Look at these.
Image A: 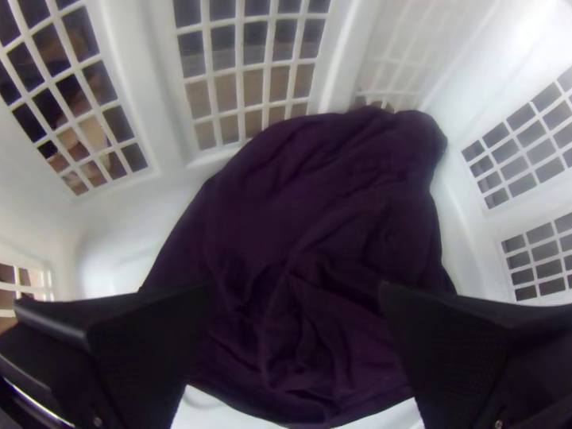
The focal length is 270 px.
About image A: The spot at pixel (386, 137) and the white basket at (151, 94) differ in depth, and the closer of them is the white basket at (151, 94).
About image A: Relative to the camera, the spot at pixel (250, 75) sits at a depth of 179mm.
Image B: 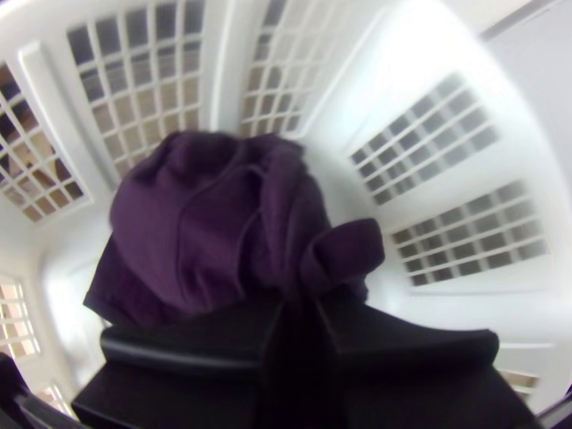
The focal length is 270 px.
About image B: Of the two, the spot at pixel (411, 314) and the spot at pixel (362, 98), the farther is the spot at pixel (411, 314).
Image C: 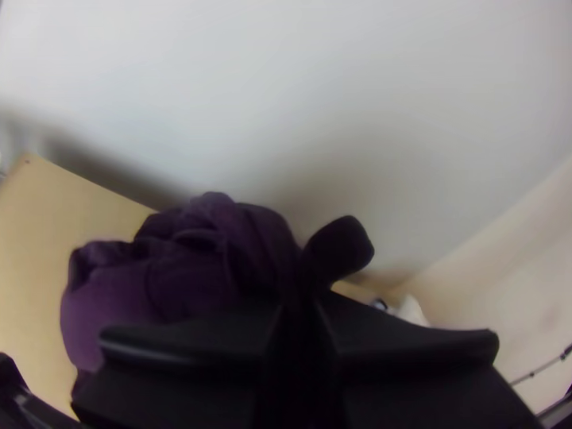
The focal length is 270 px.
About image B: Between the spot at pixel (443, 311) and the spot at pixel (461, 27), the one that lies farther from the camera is the spot at pixel (443, 311).
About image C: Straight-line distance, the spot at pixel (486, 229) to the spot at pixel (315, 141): 916mm.
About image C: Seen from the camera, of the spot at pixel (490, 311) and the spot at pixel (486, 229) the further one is the spot at pixel (490, 311).
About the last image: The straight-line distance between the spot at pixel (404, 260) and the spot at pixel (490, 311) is 1042mm.
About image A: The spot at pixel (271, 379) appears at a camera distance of 181mm.
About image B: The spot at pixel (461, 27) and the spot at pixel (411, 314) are 362mm apart.
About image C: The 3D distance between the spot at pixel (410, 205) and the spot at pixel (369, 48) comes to 518mm.
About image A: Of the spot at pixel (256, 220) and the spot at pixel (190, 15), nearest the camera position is the spot at pixel (190, 15).
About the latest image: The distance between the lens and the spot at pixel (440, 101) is 550mm.
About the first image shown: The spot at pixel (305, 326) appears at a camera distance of 192mm.
